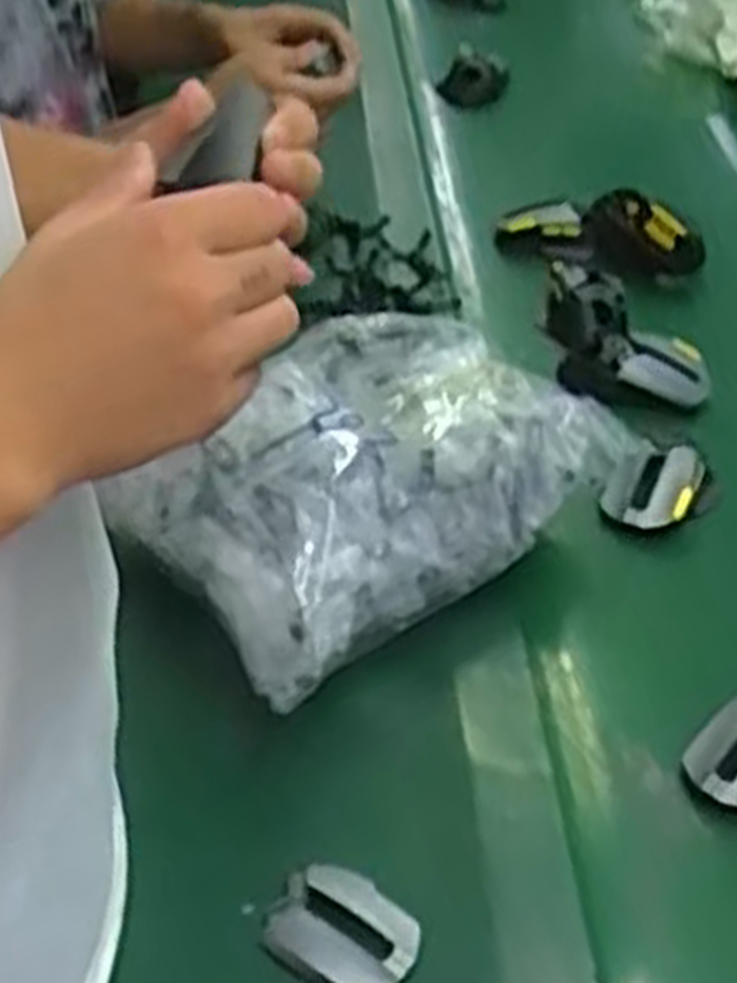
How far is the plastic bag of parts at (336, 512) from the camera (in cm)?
91.9
